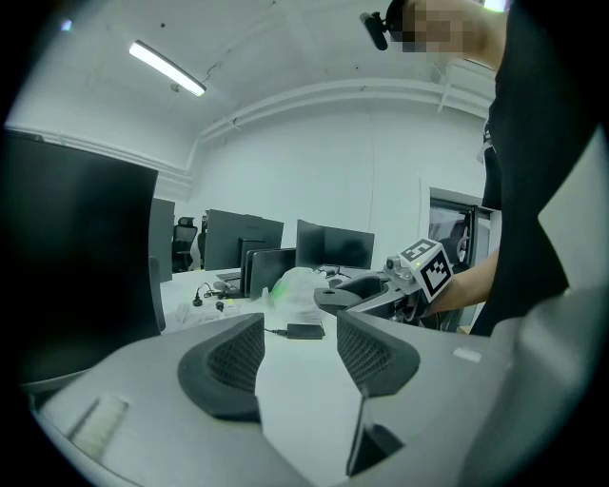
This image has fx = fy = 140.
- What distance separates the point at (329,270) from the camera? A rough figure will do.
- 142 centimetres or so.
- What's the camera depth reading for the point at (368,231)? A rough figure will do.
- The depth is 140 centimetres.
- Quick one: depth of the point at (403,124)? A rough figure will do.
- Its depth is about 123 centimetres.
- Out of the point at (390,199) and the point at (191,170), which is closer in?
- The point at (390,199) is in front.
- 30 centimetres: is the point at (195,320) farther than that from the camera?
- yes
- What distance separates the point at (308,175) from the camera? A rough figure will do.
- Estimated at 169 centimetres.
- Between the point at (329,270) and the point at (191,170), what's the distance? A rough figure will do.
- It comes to 324 centimetres.
